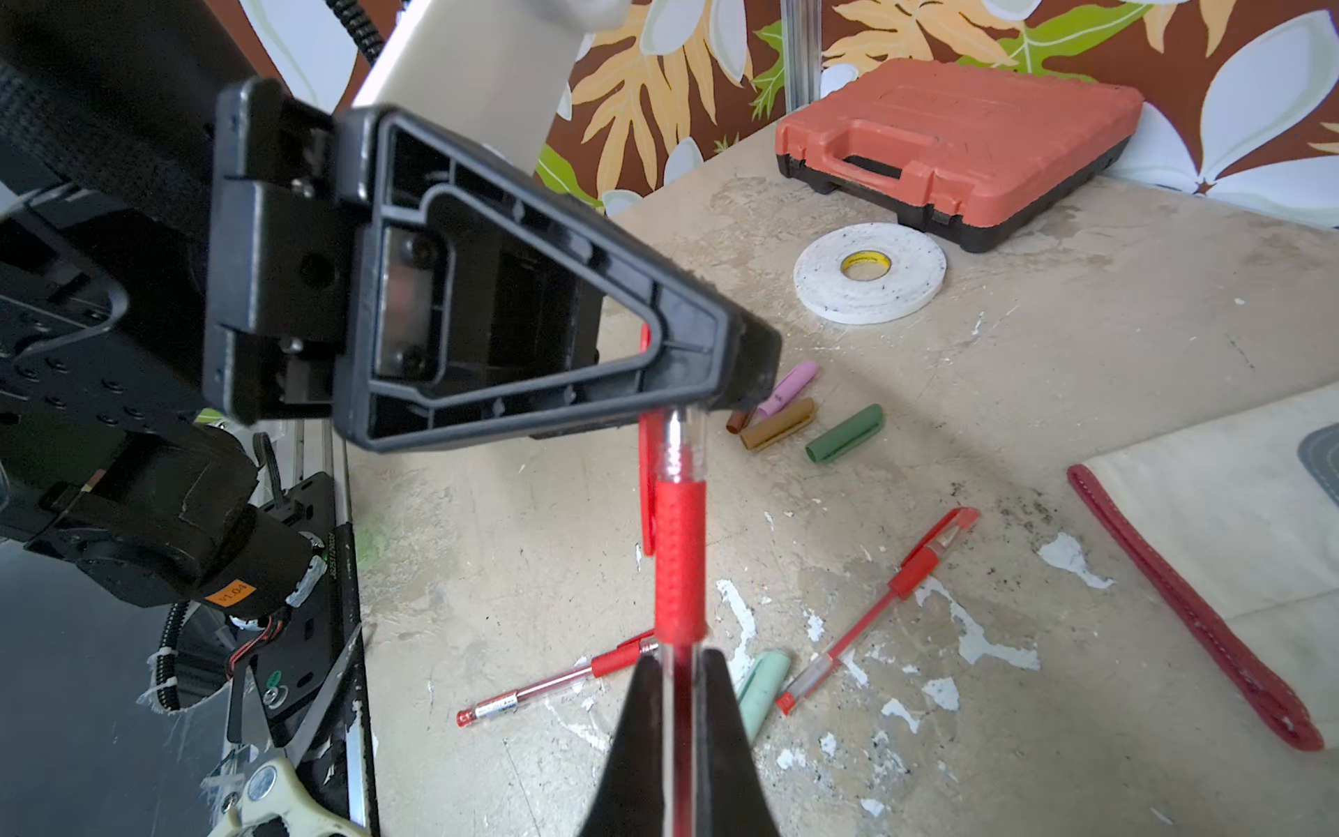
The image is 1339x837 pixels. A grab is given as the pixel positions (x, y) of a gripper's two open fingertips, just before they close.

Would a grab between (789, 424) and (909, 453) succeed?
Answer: No

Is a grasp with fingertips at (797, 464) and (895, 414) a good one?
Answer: Yes

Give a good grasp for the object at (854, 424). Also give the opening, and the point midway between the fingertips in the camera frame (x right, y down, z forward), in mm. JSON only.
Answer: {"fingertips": [[796, 467], [893, 409]], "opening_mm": 78, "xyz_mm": [120, 15, 318]}

